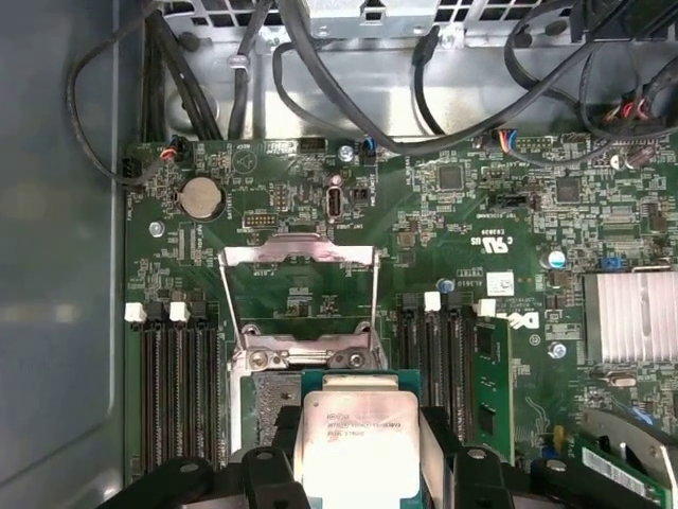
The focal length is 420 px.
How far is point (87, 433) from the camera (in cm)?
17.8
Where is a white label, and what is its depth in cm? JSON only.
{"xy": [500, 281], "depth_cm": 20.5}
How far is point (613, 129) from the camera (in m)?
0.198
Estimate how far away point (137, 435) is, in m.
0.201
